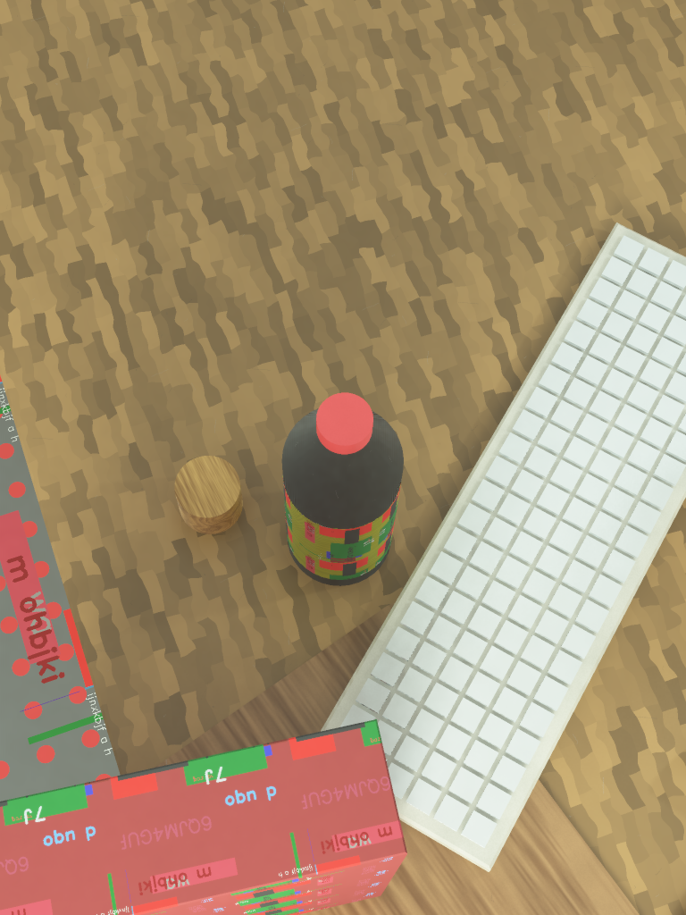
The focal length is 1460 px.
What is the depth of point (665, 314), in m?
1.00
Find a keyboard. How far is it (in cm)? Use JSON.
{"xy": [535, 558], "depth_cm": 93.8}
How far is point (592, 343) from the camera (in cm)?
99.2
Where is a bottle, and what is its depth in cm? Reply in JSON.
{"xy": [341, 490], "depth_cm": 79.8}
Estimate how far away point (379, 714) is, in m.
0.90
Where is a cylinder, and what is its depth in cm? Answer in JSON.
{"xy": [209, 494], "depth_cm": 93.0}
